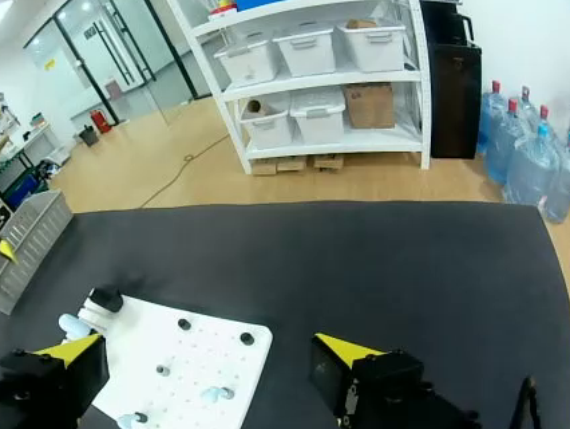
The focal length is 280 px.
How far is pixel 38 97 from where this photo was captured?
2776mm

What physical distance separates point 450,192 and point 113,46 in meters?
3.99

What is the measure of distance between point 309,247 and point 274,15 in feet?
5.65

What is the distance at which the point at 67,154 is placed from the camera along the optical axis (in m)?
3.33

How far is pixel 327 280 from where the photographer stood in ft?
1.02

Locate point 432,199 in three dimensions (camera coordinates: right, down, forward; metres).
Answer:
(0.791, -0.095, 1.355)

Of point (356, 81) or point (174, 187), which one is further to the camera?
point (174, 187)

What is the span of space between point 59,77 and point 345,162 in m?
4.23

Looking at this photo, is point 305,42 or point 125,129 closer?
point 305,42

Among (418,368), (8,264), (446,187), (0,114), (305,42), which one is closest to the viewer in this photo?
(418,368)

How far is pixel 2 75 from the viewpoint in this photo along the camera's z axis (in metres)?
2.08

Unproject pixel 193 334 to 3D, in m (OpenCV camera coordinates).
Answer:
(-0.098, 0.134, 0.283)

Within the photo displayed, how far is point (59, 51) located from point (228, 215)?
14.462 feet

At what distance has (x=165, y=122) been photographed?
303.3 cm

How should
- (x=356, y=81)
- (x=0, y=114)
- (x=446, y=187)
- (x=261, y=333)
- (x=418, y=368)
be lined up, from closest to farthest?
(x=418, y=368) → (x=261, y=333) → (x=356, y=81) → (x=446, y=187) → (x=0, y=114)

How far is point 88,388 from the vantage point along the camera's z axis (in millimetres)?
66

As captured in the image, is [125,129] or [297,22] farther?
[125,129]

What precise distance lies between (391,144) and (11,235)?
173.8 centimetres

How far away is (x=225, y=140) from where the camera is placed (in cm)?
227.6

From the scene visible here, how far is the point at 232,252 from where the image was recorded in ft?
1.21

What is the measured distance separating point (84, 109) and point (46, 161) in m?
1.05

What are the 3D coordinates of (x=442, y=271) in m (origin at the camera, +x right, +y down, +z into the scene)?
(0.184, 0.058, 0.284)

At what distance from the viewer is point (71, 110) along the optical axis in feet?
11.01
